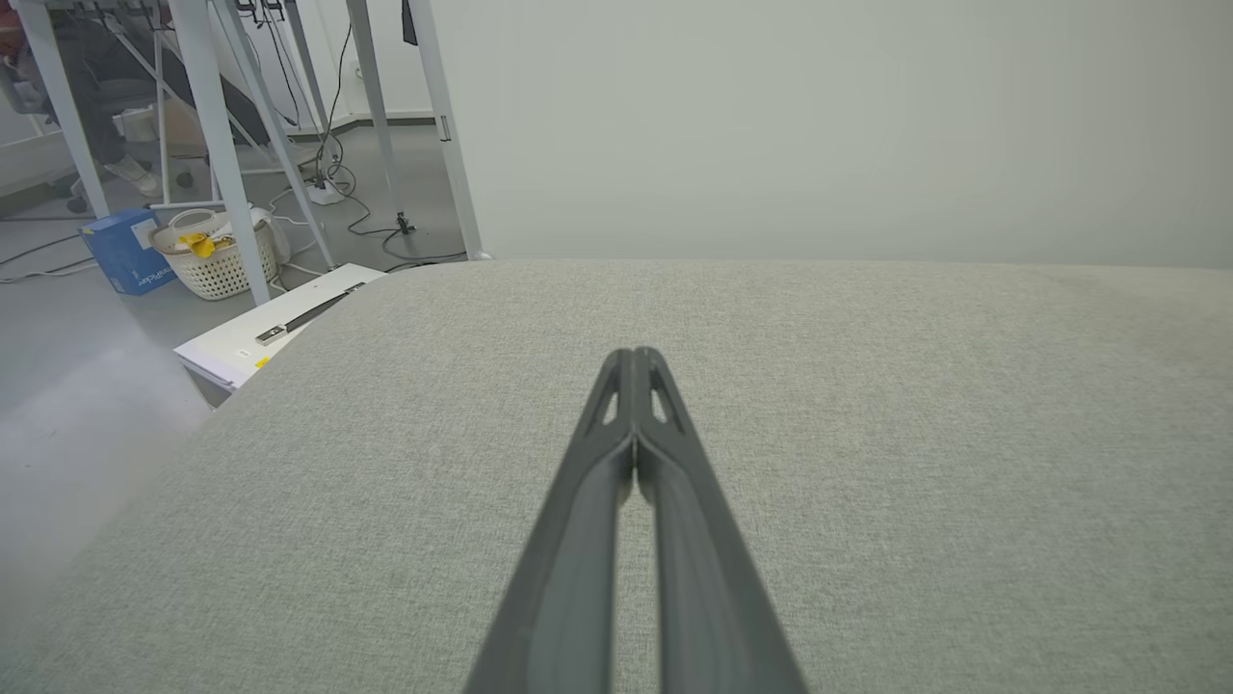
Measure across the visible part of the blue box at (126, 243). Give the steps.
Actual size ≈ 21.4 cm
Opposite edges: (113, 214), (147, 291)
Size in pixels = √((147 - 113)² + (291 - 214)²) = 84 px
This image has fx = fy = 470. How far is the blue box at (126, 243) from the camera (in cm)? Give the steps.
Depth = focal length × actual size / size in pixels = 470 × 21.4 / 84 = 119.7 cm
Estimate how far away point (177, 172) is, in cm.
213.6
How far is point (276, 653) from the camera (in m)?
0.185
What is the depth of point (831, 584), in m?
0.193
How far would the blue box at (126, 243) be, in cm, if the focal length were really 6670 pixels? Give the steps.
Depth = focal length × actual size / size in pixels = 6670 × 21.4 / 84 = 1699.3 cm
